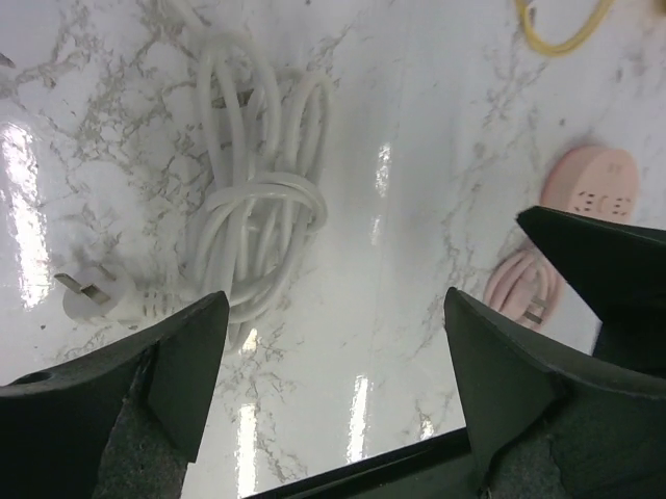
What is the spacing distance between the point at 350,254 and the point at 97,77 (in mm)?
184

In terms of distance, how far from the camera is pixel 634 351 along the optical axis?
7.64 inches

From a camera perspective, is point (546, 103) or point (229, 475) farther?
point (546, 103)

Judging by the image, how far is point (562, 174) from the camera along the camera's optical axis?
1.178ft

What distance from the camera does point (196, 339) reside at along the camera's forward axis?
11.8 cm

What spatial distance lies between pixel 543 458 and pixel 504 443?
0.020 m

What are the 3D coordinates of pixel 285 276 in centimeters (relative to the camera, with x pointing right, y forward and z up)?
(-3.5, 27.2, -1.7)

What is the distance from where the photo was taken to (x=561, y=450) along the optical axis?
7.1 centimetres

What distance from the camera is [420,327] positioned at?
0.354 metres

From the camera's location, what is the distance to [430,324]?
357 mm

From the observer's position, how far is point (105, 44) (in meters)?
0.199

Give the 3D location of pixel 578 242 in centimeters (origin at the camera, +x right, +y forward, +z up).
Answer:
(12.2, 20.7, 0.4)

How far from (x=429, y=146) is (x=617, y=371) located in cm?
24.4

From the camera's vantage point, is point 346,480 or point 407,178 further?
point 346,480

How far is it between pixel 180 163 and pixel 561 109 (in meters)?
0.317

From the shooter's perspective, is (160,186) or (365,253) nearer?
(160,186)

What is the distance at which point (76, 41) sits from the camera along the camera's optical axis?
0.194m
